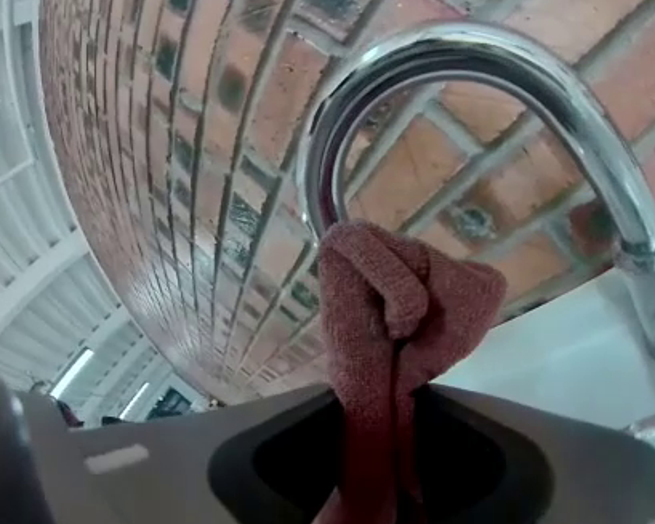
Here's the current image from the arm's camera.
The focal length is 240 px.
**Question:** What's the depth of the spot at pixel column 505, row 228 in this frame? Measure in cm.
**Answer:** about 15.0 cm

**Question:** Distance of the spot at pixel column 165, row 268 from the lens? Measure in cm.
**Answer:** about 61.5 cm

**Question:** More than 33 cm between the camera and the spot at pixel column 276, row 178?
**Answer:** no

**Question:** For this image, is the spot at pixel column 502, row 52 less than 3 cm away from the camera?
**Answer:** no

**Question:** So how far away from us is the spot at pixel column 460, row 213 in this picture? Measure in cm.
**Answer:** about 16.4 cm

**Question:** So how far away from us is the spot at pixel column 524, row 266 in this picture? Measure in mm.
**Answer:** about 157 mm

